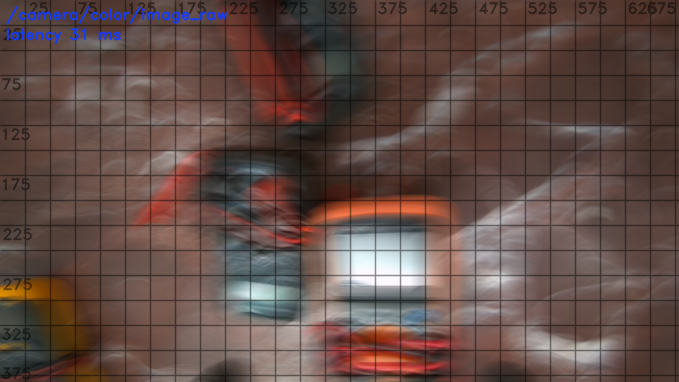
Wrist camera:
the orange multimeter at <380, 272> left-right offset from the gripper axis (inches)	right 0.4
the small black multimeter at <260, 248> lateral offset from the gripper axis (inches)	left 2.6
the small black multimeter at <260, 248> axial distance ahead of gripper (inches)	3.2
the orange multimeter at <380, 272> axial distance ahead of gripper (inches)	2.6
